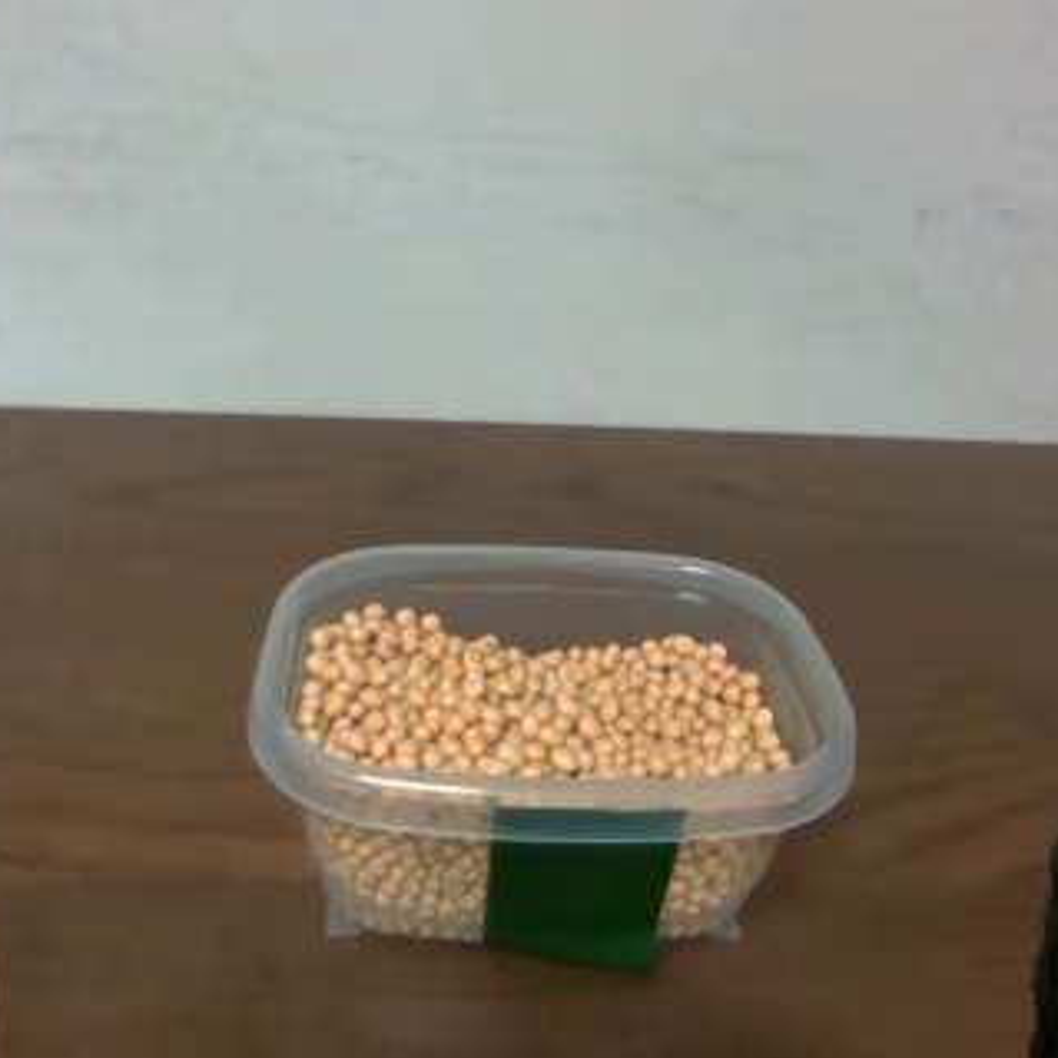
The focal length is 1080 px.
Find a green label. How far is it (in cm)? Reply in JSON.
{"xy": [572, 890], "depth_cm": 27.9}
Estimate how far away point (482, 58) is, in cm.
52.3
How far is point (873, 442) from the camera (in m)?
0.630
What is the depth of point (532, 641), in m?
0.356
